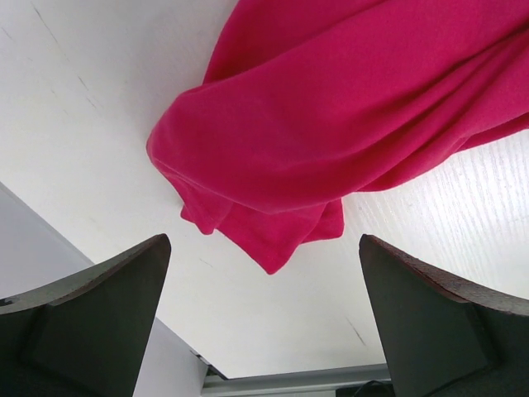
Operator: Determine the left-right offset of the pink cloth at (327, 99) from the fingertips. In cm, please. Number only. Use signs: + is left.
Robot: -2.9
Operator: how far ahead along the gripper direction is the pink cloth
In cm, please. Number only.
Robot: 4.9
